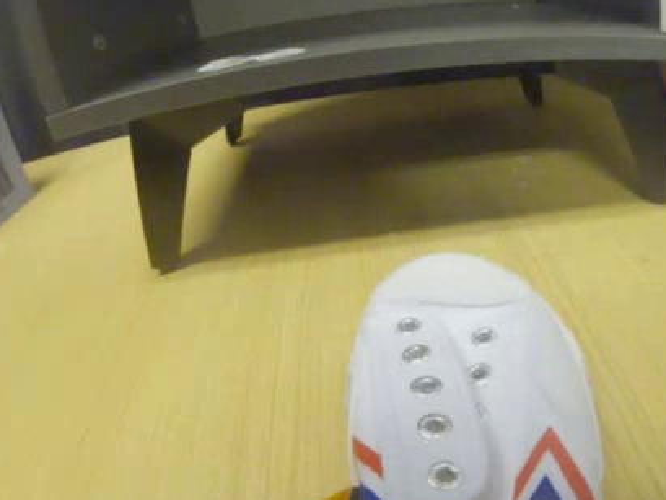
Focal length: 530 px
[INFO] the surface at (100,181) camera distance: 54.3 cm
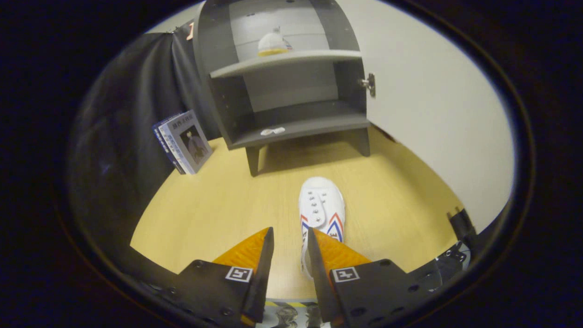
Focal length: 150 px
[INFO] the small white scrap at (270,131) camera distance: 36.4 cm
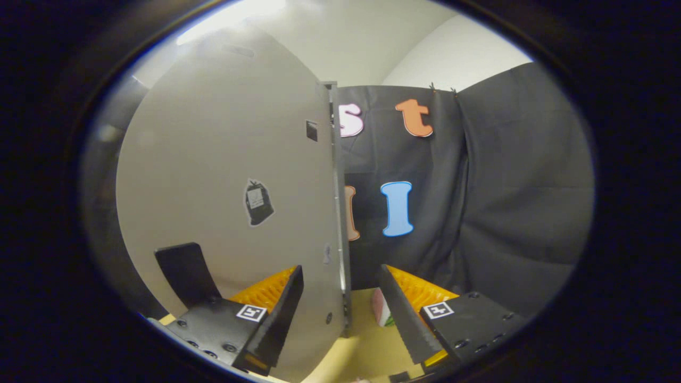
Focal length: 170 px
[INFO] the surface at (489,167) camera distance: 63.6 cm
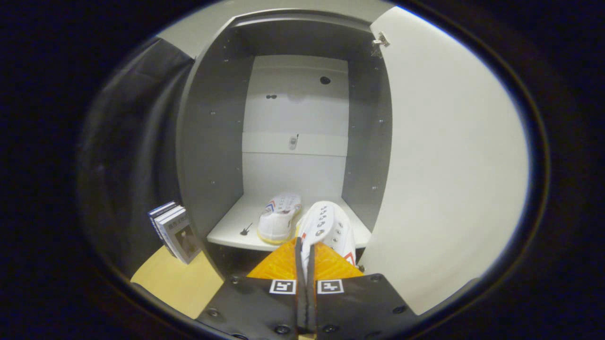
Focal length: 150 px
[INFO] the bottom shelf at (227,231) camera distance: 26.8 cm
